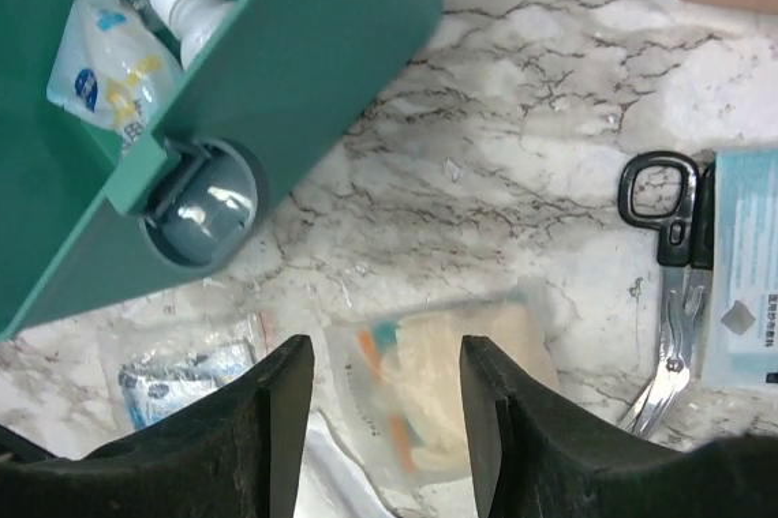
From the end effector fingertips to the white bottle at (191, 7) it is 19.1 cm.
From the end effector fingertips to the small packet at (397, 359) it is 12.1 cm.
